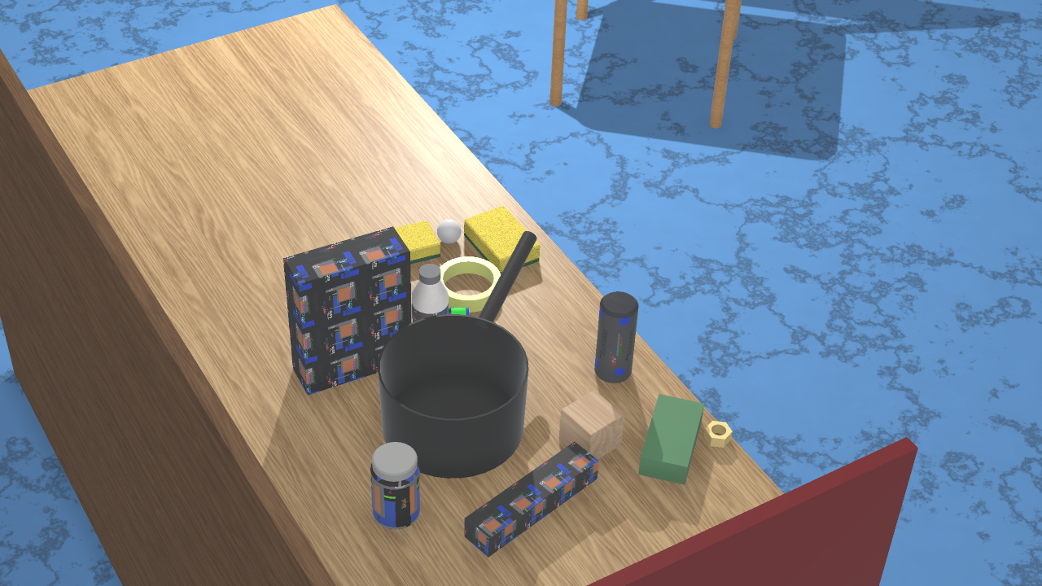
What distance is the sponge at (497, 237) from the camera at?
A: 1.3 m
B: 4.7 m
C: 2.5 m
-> C
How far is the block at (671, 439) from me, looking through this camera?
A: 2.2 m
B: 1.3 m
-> A
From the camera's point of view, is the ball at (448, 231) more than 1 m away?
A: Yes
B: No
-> A
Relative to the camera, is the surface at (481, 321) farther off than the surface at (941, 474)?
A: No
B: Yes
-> A
